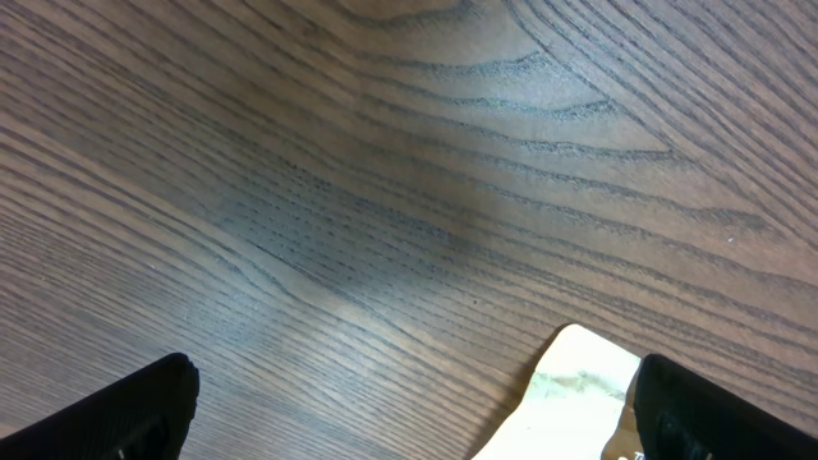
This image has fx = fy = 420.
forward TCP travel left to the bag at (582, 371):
8.0 centimetres
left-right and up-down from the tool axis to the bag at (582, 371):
right: 8.4 centimetres / down: 7.8 centimetres
